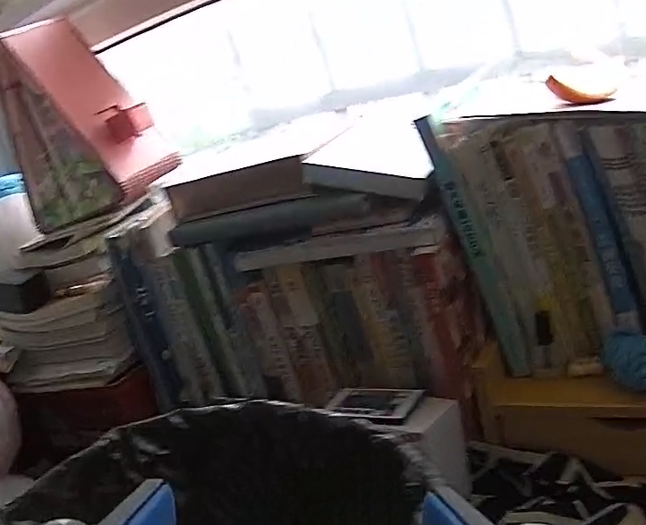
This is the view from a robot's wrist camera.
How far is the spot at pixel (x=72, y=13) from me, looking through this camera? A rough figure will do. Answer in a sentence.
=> That's 775 millimetres.
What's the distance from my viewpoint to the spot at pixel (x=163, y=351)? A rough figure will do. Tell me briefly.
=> 674 millimetres or so.
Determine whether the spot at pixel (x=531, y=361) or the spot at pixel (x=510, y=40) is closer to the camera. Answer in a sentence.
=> It looks like the spot at pixel (x=531, y=361) is nearer.
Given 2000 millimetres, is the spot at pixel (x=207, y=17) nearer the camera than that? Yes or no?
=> Yes
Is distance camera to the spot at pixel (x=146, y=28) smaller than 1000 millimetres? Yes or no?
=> Yes
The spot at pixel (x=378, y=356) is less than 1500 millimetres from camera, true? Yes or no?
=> Yes
